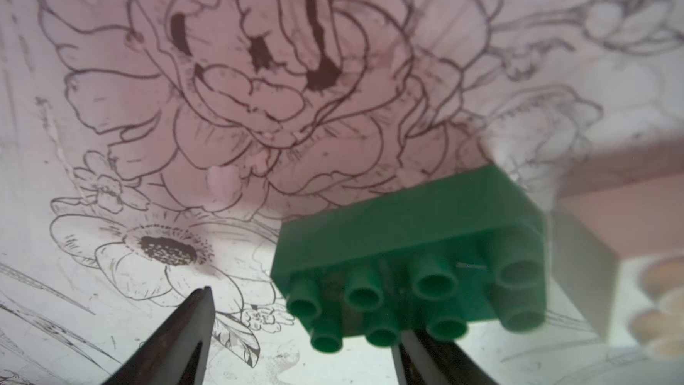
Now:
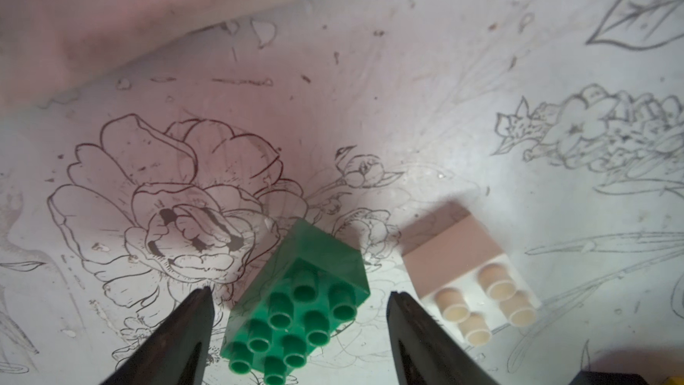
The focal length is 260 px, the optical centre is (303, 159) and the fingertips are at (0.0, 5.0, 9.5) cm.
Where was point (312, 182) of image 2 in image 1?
out of view
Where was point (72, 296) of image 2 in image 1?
[8, 78]
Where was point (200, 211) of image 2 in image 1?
out of view
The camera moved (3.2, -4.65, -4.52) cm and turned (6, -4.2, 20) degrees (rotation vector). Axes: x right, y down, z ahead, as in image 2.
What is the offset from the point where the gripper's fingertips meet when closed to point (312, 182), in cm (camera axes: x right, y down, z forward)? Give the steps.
Same point in image 1: out of view, so can't triangulate
Depth ~ 9.6 cm
Right of the camera = (x - centre x) * depth / focal length = (312 - 303) * 9.6 / 260 = 0.3 cm
Down from the camera = (y - centre y) * depth / focal length = (182 - 159) * 9.6 / 260 = 0.8 cm
Offset = (right, down, depth) - fingertips = (0.3, 0.8, 9.6) - (0.0, 5.0, 9.5) = (0.3, -4.2, 0.1) cm
Between the fingers? no
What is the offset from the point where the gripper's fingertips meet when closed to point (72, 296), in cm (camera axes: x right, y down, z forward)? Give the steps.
Same point in image 1: (8, 78)
Lens distortion: small, but non-square pixels can throw off triangulation
Depth ~ 12.5 cm
Right of the camera ~ -11.1 cm
Down from the camera ~ 6.2 cm
Offset = (right, down, depth) - fingertips = (-11.1, 6.2, 12.5) - (0.0, 5.0, 9.5) = (-11.1, 1.2, 3.0) cm
Between the fingers? no
